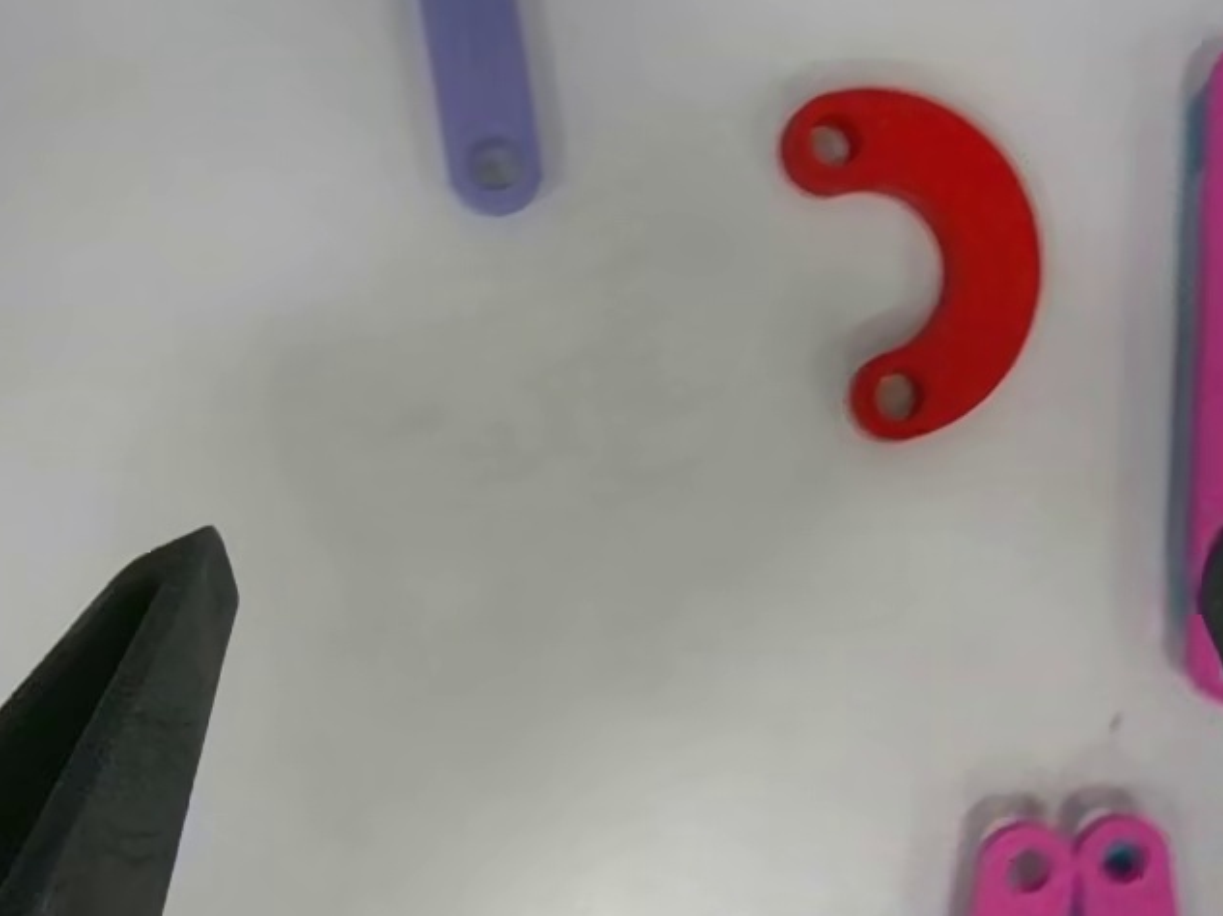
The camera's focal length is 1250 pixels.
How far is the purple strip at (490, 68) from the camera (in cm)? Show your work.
Real span ≈ 1.8 cm
Edges: (432, 78), (527, 63)
Span in pixels = sqrt((527 - 432)^2 + (78 - 63)^2) = 96 px
Distance = focal length * real span / span in pixels = 1250 * 1.8 / 96 = 23.4 cm
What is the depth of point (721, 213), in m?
0.25
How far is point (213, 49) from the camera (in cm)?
23.6
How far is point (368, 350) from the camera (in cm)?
24.2
